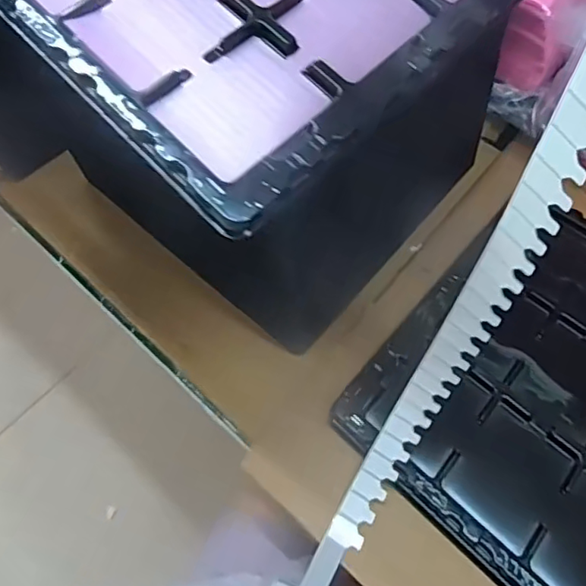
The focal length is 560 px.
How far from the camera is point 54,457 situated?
50.25 inches

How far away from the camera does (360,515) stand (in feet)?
1.641

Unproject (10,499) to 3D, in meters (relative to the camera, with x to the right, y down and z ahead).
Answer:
(-0.553, 0.388, 1.250)

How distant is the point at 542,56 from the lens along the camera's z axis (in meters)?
0.531

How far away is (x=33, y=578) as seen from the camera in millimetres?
1209

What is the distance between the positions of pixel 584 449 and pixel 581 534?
65mm

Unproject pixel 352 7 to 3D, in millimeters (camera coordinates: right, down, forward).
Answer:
(43, -204, 363)

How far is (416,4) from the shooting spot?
14.28 inches

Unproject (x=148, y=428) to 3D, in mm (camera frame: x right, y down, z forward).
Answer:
(-302, 270, 1296)

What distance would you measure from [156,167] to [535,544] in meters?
0.406

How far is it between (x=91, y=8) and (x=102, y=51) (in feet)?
0.121

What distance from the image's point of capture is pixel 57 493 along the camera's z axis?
125.8 centimetres

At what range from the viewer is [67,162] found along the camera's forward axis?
711 millimetres

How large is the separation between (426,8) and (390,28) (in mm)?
32

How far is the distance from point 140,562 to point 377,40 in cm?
115.9

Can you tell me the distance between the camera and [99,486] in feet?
4.171

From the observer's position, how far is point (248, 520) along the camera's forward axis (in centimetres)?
60.2
